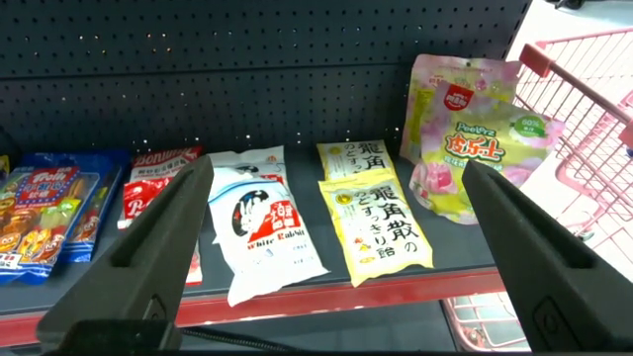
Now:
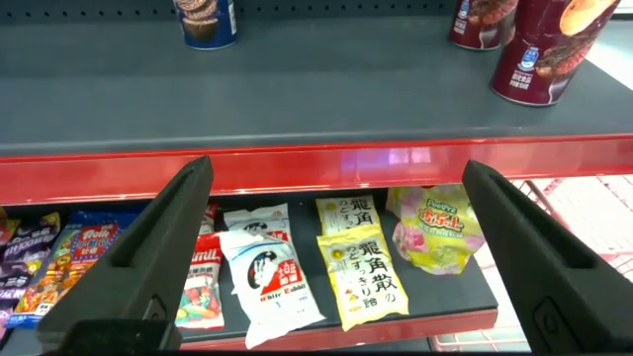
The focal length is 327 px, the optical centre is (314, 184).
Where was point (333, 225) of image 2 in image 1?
[338, 170]
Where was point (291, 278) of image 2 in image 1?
[286, 222]
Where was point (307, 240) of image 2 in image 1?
[306, 188]
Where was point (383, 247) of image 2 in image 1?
[399, 193]
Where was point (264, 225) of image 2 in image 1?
[255, 169]
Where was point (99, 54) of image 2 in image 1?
out of view
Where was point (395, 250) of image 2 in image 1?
[412, 198]
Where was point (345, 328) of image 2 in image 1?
[355, 284]
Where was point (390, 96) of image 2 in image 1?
out of view
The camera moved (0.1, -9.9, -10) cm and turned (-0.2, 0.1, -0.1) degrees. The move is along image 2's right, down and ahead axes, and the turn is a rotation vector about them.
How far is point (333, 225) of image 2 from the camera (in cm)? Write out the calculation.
In image 1: (338, 170)
Lens distortion: small
Without the rotation = (338, 170) rotated by (0.2, -0.1, 0.1) degrees = (337, 169)
Shift in y = 169 - 225 = -56 px
Pixels from centre = 169 - 184 = -15 px
Depth = (focal length * move down - pixels from centre * move ahead) / shift = (327 * (-9.9) - (-15) * (-10)) / (-56) = (-3237.3 - 150) / (-56) = -3387.3 / (-56) = 60.5 cm
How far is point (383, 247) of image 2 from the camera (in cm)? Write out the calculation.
In image 1: (399, 193)
Lens distortion: small
Without the rotation = (399, 193) rotated by (0.2, -0.1, 0.1) degrees = (398, 192)
Shift in y = 192 - 247 = -55 px
Pixels from centre = 192 - 184 = 8 px
Depth = (focal length * move down - pixels from centre * move ahead) / shift = (327 * (-9.9) - 8 * (-10)) / (-55) = (-3237.3 - (-80)) / (-55) = -3157.3 / (-55) = 57.4 cm
